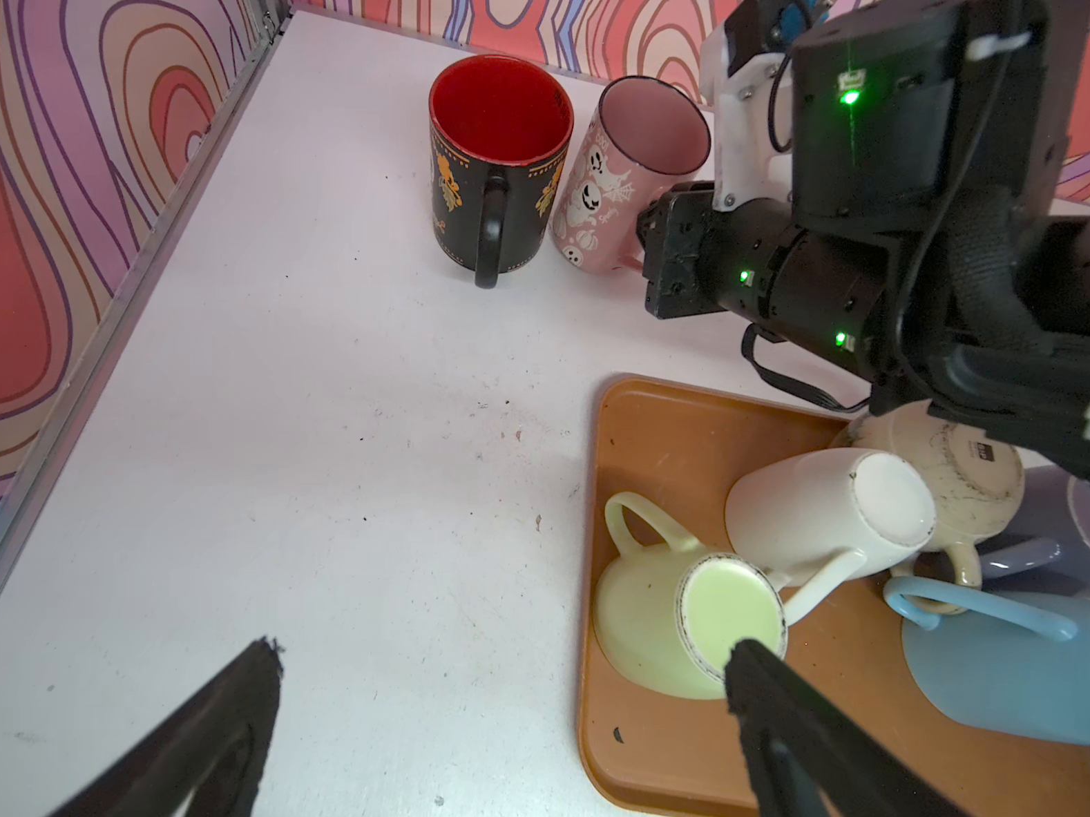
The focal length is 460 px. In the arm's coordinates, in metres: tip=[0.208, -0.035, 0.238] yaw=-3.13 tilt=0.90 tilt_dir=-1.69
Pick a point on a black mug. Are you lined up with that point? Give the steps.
Black mug: pixel (483, 187)
Where the gripper would land if lowered vertically: (446, 643)
Gap right in the picture: about 0.008 m
Gap up in the picture: about 0.268 m
Picture right, in the arm's axes = (cos(yaw), sin(yaw)) = (cos(-3.13), sin(-3.13)) = (-1.000, -0.012)
Picture up, in the arm's axes = (-sin(yaw), cos(yaw)) = (0.012, -1.000)
Move = gap right * picture right + gap up * picture up = 0.008 * (-1.000, -0.012) + 0.268 * (0.012, -1.000) = (-0.005, -0.268) m
Target = tip + move = (0.208, -0.035) + (-0.005, -0.268) = (0.203, -0.303) m
Length of the move = sqrt((-0.005)^2 + (-0.268)^2) = 0.268 m
Lined up (within 0.02 m)? 0.268 >= 0.02, so no
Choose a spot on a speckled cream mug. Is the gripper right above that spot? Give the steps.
Speckled cream mug: pixel (963, 474)
Where the gripper would land if lowered vertically: (446, 643)
Gap right in the picture: about 0.317 m
Gap up in the picture: about 0.089 m
Picture right, in the arm's axes = (cos(yaw), sin(yaw)) = (cos(-3.13), sin(-3.13)) = (-1.000, -0.012)
Picture up, in the arm's axes = (-sin(yaw), cos(yaw)) = (0.012, -1.000)
Move = gap right * picture right + gap up * picture up = 0.317 * (-1.000, -0.012) + 0.089 * (0.012, -1.000) = (-0.316, -0.093) m
Target = tip + move = (0.208, -0.035) + (-0.316, -0.093) = (-0.108, -0.128) m
Length of the move = sqrt((-0.316)^2 + (-0.093)^2) = 0.329 m
Lined up (within 0.02 m)? 0.329 >= 0.02, so no
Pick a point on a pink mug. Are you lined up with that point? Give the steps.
Pink mug: pixel (619, 187)
Where the gripper would land if lowered vertically: (446, 643)
Gap right in the picture: about 0.106 m
Gap up in the picture: about 0.280 m
Picture right, in the arm's axes = (cos(yaw), sin(yaw)) = (cos(-3.13), sin(-3.13)) = (-1.000, -0.012)
Picture up, in the arm's axes = (-sin(yaw), cos(yaw)) = (0.012, -1.000)
Move = gap right * picture right + gap up * picture up = 0.106 * (-1.000, -0.012) + 0.280 * (0.012, -1.000) = (-0.103, -0.281) m
Target = tip + move = (0.208, -0.035) + (-0.103, -0.281) = (0.105, -0.316) m
Length of the move = sqrt((-0.103)^2 + (-0.281)^2) = 0.299 m
Lined up (within 0.02 m)? 0.299 >= 0.02, so no
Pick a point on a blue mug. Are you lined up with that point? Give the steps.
Blue mug: pixel (1019, 667)
Where the gripper would land if lowered vertically: (446, 643)
Gap right in the picture: about 0.333 m
Gap up in the picture: about -0.014 m
Picture right, in the arm's axes = (cos(yaw), sin(yaw)) = (cos(-3.13), sin(-3.13)) = (-1.000, -0.012)
Picture up, in the arm's axes = (-sin(yaw), cos(yaw)) = (0.012, -1.000)
Move = gap right * picture right + gap up * picture up = 0.333 * (-1.000, -0.012) + (-0.014) * (0.012, -1.000) = (-0.333, 0.010) m
Target = tip + move = (0.208, -0.035) + (-0.333, 0.010) = (-0.125, -0.025) m
Length of the move = sqrt((-0.333)^2 + 0.010^2) = 0.333 m
Lined up (within 0.02 m)? 0.333 >= 0.02, so no
